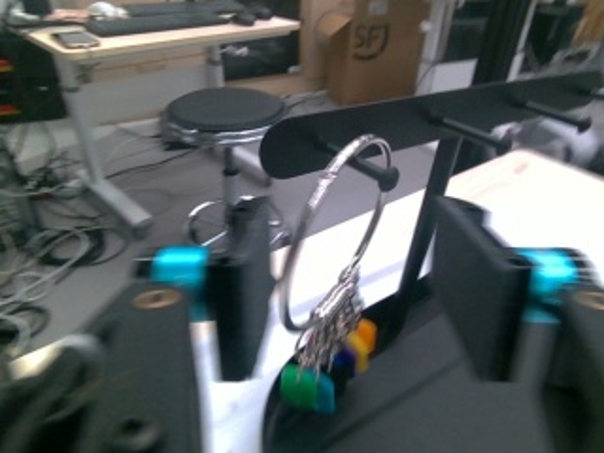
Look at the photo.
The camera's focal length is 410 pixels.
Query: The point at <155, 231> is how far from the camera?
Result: ~146.5 cm.
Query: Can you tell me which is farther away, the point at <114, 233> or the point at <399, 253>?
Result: The point at <114, 233>.
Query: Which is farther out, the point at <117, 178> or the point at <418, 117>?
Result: The point at <117, 178>.
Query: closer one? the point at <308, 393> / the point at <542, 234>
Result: The point at <308, 393>.
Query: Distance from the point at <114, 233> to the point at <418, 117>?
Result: ~144.2 cm.
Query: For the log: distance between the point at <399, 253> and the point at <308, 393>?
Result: ~22.0 cm.
